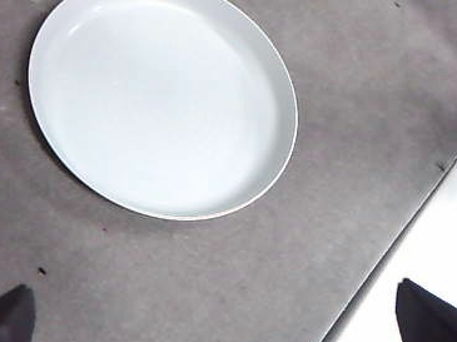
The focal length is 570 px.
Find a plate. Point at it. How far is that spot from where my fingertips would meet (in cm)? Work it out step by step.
Where the fingertips would meet: at (221, 297), depth ≈ 12.3 cm
Plate: at (162, 92), depth ≈ 39.7 cm
Forward = object depth - fingertip depth = 39.7 - 12.3 = 27.4 cm
Right of the fingertips ≈ -4.0 cm
Down from the fingertips ≈ -7.8 cm
Straight-line distance = √(forward² + right² + down²) = √(27.4² + (-4.0)² + (-7.8)²) = 28.8 cm
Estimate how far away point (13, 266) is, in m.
0.321
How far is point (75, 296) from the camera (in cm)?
32.7
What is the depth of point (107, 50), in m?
0.394
